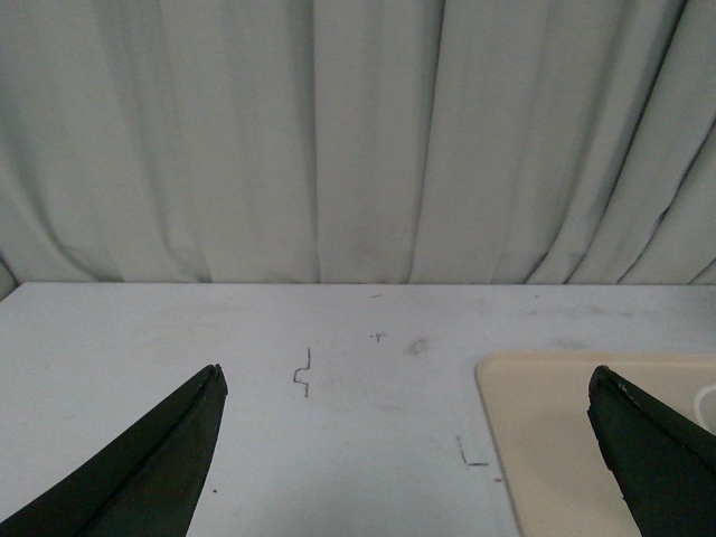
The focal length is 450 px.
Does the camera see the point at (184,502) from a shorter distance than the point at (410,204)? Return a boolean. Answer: True
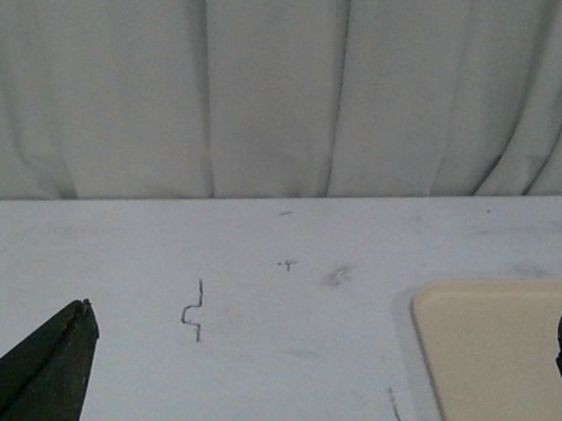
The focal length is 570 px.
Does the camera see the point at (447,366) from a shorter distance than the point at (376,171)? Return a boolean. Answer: True
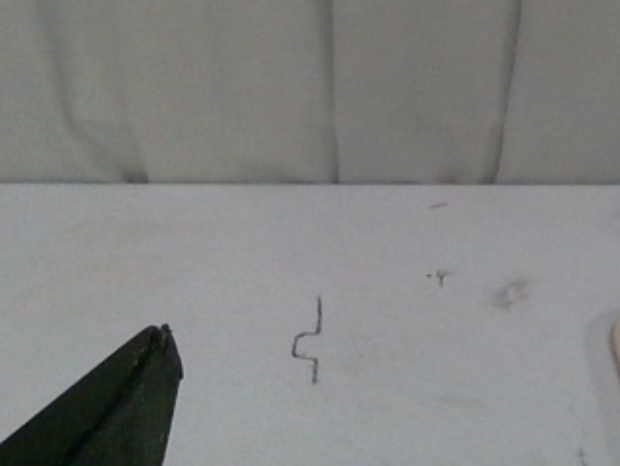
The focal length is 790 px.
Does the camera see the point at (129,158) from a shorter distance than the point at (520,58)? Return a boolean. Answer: False
